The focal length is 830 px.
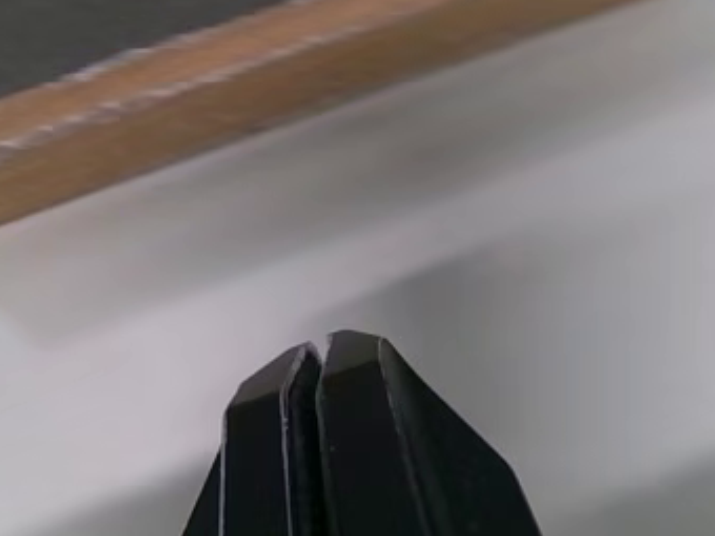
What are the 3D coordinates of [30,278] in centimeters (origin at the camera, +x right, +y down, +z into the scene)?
(-5.7, 0.2, 13.8)

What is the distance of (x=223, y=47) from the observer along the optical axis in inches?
5.23

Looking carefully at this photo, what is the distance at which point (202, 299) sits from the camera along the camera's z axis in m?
0.14

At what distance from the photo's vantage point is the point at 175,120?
0.445 ft

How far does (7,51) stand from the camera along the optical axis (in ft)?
0.42

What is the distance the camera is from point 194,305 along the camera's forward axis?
140 millimetres

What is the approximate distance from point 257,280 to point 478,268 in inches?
1.49

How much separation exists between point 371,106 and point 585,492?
7.7cm

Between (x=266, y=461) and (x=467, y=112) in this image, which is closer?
(x=266, y=461)

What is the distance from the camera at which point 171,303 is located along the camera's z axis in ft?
0.46

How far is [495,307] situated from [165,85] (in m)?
0.07

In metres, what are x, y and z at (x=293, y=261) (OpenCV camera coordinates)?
(-0.011, -0.001, 0.145)

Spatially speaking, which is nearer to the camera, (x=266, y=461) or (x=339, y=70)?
(x=266, y=461)

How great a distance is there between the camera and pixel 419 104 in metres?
0.16

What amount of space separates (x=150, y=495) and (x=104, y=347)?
0.03 m

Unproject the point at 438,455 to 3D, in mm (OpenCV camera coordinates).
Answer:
(7, 16, 72)

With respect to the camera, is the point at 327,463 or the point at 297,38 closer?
the point at 327,463

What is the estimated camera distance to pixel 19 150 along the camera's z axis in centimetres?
12.3

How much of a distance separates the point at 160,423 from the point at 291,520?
7.0 centimetres

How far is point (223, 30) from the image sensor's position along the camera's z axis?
13.4 cm
